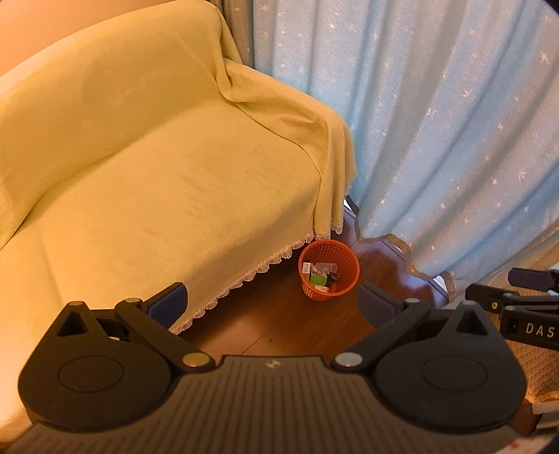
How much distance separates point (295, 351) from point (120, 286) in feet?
2.104

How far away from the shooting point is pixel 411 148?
641 mm

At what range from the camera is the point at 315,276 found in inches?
35.45

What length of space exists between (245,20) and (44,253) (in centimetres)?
107.9

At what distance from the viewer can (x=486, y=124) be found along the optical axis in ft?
1.577

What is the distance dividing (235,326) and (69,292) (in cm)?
59.0

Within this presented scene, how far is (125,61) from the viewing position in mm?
612

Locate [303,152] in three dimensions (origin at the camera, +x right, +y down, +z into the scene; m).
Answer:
(0.107, -0.242, 0.840)

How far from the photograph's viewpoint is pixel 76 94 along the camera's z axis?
0.555 meters

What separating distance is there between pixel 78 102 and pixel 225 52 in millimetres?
596

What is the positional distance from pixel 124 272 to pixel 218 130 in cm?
57.5

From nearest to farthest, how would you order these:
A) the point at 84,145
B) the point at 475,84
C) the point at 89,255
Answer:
1. the point at 475,84
2. the point at 89,255
3. the point at 84,145

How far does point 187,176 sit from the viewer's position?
2.478ft

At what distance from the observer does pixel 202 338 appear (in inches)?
34.65

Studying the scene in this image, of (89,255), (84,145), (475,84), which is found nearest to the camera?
(475,84)

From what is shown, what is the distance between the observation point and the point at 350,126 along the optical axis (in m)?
0.884

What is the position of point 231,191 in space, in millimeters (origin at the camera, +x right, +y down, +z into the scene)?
(-113, -97, 736)

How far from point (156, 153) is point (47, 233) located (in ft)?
1.554

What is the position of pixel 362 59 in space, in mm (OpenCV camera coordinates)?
(280, -508, 653)

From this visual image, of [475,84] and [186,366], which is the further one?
[475,84]

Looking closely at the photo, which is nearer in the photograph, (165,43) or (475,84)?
(475,84)

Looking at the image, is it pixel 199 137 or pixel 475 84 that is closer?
pixel 475 84

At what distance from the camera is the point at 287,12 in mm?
647
